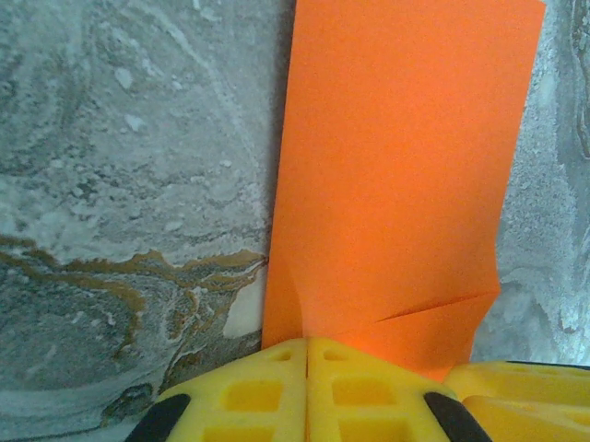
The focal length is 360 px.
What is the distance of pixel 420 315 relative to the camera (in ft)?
0.385

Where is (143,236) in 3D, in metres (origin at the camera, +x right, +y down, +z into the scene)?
(-0.028, 0.003, 0.064)

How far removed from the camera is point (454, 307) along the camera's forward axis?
0.417 ft

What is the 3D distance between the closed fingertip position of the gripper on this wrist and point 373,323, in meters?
0.024

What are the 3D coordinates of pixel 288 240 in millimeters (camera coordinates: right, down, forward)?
(-3, 4, 82)

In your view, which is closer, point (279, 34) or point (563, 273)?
point (279, 34)

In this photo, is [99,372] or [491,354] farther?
[491,354]

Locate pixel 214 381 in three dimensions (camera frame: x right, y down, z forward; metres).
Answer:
(-0.016, 0.030, 0.067)

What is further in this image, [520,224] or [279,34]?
[520,224]

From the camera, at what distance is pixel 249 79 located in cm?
6.8

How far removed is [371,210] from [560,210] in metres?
0.121

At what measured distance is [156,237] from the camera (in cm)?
6.6

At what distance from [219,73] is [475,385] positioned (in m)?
0.128

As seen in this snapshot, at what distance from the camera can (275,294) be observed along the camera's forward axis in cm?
8.3

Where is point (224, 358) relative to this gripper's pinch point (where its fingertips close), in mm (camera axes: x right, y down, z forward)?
(-18, -4, -12)

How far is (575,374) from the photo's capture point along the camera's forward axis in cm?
12.7

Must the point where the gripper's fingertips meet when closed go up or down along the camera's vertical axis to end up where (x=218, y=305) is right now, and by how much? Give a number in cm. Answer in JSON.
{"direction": "up", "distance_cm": 1.7}

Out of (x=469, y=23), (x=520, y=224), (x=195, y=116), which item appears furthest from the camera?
(x=520, y=224)

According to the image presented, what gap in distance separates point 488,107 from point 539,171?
0.169 feet

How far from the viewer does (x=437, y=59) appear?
0.094 m

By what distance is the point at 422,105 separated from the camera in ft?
0.312

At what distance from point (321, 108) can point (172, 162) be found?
0.034 metres

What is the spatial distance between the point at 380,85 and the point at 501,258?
0.095 m

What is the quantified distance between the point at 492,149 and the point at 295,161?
0.077 m

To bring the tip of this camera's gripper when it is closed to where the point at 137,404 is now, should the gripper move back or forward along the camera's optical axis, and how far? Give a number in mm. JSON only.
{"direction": "back", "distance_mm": 21}

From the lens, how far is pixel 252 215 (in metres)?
0.076

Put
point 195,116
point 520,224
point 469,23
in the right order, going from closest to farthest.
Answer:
point 195,116 → point 469,23 → point 520,224
